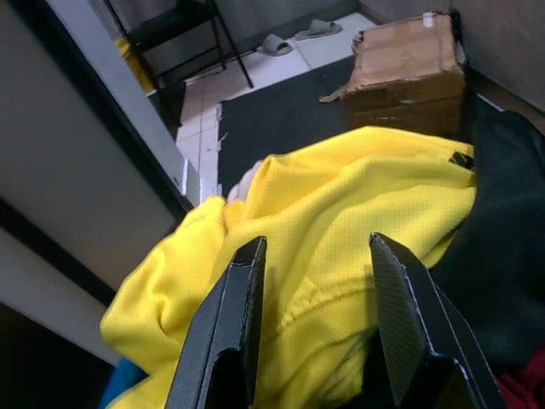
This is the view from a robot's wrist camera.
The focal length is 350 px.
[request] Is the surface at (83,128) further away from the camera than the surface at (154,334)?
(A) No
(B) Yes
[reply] (B) Yes
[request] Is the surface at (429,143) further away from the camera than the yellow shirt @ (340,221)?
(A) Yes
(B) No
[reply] (A) Yes
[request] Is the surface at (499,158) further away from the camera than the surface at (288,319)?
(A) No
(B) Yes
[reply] (B) Yes
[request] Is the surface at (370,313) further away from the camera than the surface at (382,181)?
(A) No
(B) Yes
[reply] (A) No
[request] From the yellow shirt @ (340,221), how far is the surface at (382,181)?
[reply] 2.9 centimetres.
